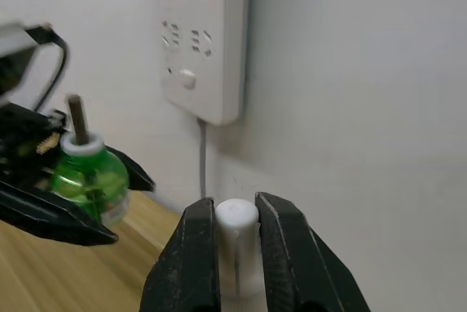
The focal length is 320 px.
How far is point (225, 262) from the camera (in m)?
0.095
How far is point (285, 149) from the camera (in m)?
0.268
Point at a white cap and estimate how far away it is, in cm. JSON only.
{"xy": [242, 282], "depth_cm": 9.8}
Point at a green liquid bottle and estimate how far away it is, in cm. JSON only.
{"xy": [90, 177], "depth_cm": 17.1}
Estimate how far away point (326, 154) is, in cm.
24.5
